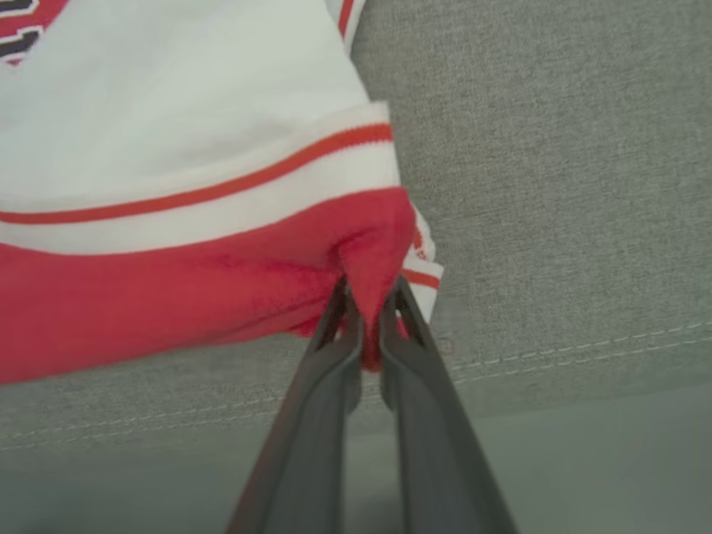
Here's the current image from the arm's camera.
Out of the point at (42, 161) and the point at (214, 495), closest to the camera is the point at (42, 161).
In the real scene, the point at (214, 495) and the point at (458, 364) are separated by 11.5 cm, point to point.
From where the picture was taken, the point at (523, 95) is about 14.4 cm away.
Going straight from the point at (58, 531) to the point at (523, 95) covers 25.7 cm.
